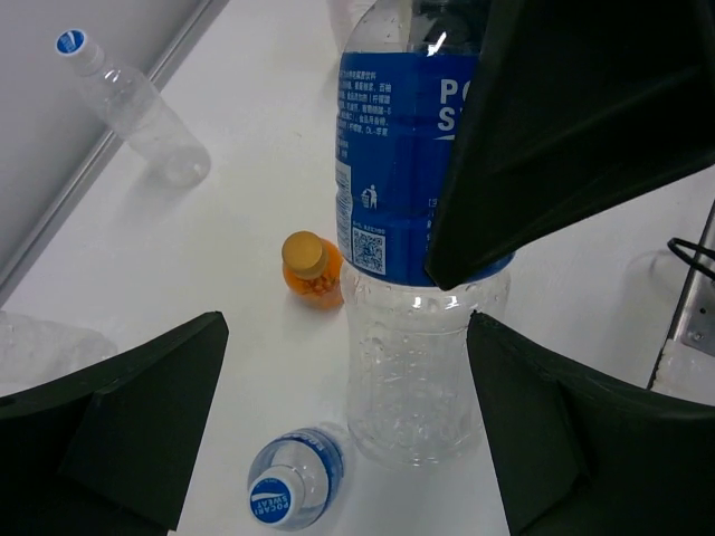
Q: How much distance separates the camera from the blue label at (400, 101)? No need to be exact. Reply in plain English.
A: The camera depth at the blue label at (400, 101) is 11cm.
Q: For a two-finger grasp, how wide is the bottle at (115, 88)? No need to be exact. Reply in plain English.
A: The width across the bottle at (115, 88) works out to 6cm.
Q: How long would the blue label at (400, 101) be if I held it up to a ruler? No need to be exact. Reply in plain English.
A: At full length, the blue label at (400, 101) measures close to 7cm.
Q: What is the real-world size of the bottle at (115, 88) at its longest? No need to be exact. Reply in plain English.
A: The estimated length of the bottle at (115, 88) is 21cm.
